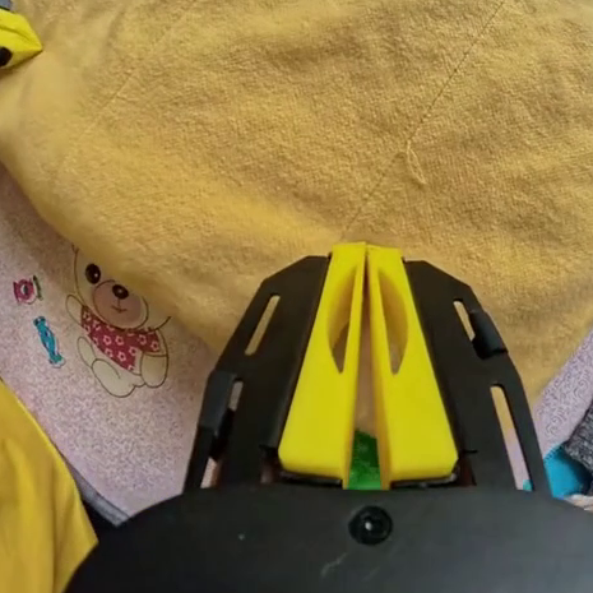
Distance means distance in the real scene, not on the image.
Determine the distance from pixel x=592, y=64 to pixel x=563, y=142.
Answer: 6.9 cm
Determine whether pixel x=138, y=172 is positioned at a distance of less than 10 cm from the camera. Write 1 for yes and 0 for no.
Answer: 0
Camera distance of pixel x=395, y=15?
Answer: 15.6 cm
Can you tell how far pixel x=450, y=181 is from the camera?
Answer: 16.6 cm
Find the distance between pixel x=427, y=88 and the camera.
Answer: 16.0 cm
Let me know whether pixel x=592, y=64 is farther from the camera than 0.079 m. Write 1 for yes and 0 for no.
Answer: 1
